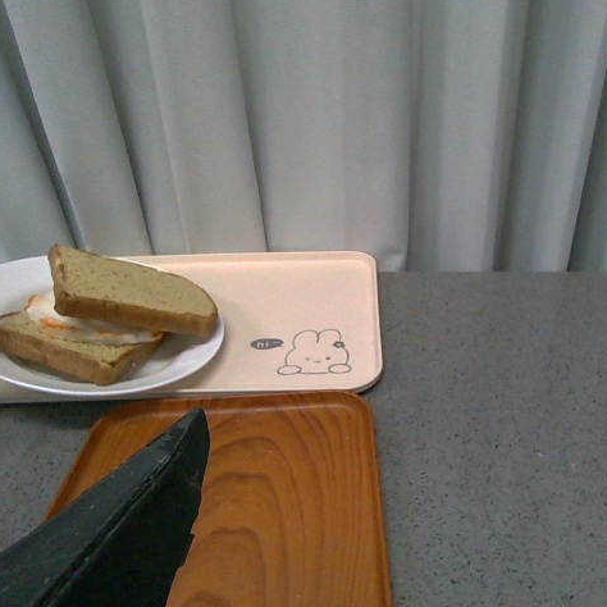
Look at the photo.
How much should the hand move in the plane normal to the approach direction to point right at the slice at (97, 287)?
left: 9.8 inches, down: 5.6 inches
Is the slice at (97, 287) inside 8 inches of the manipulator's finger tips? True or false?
false
